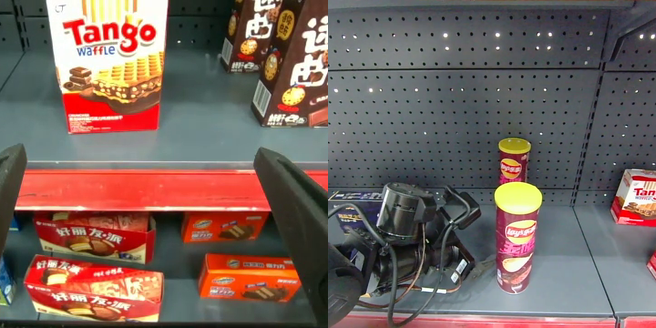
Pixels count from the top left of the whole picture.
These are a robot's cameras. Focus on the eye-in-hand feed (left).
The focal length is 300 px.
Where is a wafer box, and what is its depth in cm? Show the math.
Position in the image: (108, 64)
Endpoints: (55, 67), (164, 67)
Apparent span = 164 - 55 = 109 px
Actual span ≈ 10.6 cm
Depth = focal length · actual span / apparent span = 300 · 10.6 / 109 = 29.2 cm
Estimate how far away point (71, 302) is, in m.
0.525
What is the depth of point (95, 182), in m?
0.300
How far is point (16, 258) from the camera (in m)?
0.649
